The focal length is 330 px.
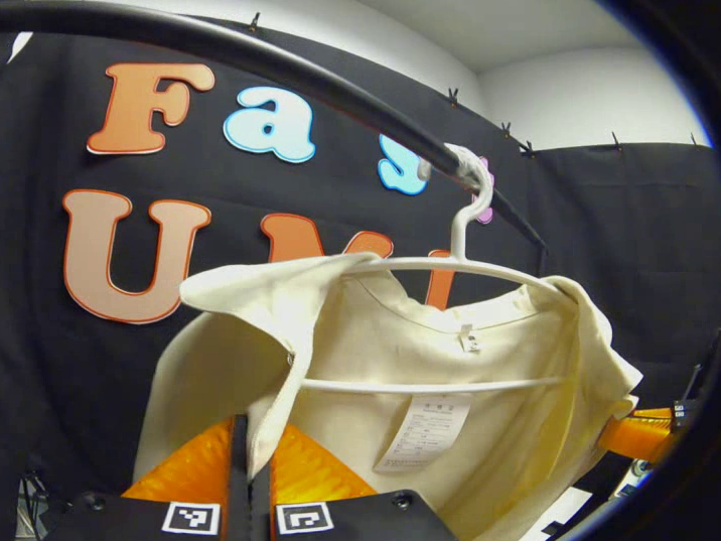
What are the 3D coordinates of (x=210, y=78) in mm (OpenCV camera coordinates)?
(-336, -577, 631)

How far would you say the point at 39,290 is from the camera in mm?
425

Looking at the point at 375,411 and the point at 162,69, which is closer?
the point at 375,411

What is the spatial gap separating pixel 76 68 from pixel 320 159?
73.0cm

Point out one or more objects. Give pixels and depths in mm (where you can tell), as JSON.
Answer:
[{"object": "shirt", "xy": [411, 405], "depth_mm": 212}, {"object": "white plastic hanger", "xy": [458, 240]}, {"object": "black rail", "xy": [210, 43], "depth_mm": 78}]

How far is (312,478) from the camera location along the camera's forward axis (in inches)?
3.52

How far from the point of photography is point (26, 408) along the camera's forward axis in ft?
1.256

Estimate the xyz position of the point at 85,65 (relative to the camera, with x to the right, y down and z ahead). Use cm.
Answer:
(-62.2, -61.9, 42.6)

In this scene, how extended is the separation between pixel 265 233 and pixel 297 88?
1.974 ft

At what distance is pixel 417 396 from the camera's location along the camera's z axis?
0.697 feet

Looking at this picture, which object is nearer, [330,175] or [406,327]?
[406,327]

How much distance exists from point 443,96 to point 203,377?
126.7 centimetres

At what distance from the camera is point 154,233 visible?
56.0 centimetres

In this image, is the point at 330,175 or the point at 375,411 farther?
the point at 330,175

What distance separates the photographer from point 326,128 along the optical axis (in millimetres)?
806

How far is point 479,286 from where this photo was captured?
0.980 metres

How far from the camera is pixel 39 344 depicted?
42.6 centimetres

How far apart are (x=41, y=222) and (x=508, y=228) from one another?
1338mm
